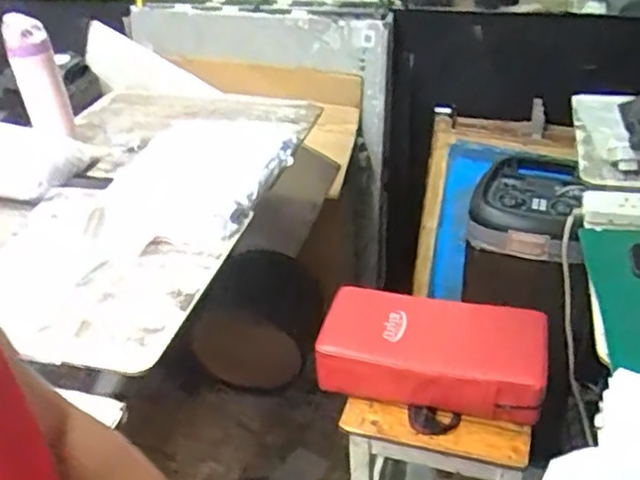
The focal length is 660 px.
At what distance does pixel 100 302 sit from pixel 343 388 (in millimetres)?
461

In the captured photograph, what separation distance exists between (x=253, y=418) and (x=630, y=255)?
3.554ft

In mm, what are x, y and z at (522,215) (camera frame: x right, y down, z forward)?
(391, -47, 1257)

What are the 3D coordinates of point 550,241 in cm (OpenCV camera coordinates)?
(42.9, 0.3, 121.0)

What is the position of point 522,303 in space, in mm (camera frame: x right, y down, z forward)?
(386, 122, 1240)

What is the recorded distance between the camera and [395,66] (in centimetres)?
164.8

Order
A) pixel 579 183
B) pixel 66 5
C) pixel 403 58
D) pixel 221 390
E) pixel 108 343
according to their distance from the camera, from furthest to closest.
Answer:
pixel 66 5, pixel 221 390, pixel 403 58, pixel 579 183, pixel 108 343

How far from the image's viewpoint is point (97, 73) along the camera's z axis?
166.4 cm

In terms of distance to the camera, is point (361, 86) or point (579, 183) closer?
point (579, 183)

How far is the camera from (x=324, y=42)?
1.697 meters

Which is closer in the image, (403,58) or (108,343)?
(108,343)

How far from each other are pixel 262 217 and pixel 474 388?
0.926 metres

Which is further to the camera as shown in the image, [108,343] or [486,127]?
[486,127]

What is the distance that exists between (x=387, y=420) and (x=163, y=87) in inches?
36.55

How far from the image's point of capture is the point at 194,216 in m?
1.111

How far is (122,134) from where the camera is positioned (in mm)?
1340

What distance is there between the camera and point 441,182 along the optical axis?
1753mm

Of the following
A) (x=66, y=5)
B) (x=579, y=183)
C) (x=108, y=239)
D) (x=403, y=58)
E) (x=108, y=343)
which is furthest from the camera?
(x=66, y=5)

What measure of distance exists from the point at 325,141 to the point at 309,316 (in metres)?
0.552

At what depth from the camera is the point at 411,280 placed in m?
1.881

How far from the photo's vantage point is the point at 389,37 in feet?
5.180

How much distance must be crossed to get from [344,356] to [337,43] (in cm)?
86.7

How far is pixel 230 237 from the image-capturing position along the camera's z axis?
106.2cm
